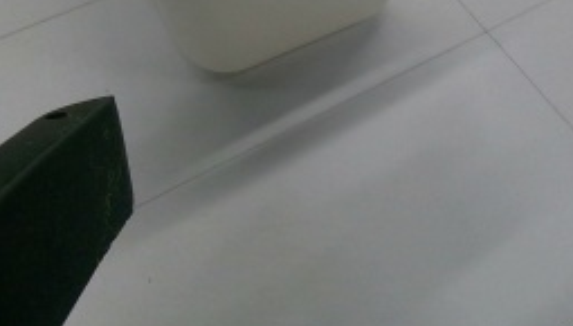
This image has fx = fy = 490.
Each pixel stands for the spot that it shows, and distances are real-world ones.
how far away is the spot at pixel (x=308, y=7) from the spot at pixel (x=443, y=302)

Straight line: 0.106 meters.

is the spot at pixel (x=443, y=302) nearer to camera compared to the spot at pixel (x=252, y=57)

Yes.

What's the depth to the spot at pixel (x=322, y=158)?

It's 0.172 meters away.

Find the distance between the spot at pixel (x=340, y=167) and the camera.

It's roughly 0.170 meters from the lens.

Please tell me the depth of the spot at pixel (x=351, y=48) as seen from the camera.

I'd say 0.191 meters.

